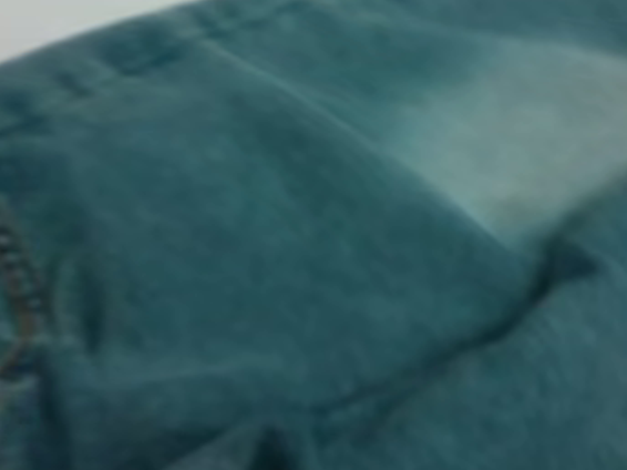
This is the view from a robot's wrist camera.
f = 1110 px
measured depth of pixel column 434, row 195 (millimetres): 358
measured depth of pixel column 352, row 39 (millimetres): 408
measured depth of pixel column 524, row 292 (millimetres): 335
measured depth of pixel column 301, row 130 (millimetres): 361
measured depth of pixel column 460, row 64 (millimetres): 423
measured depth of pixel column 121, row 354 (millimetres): 279
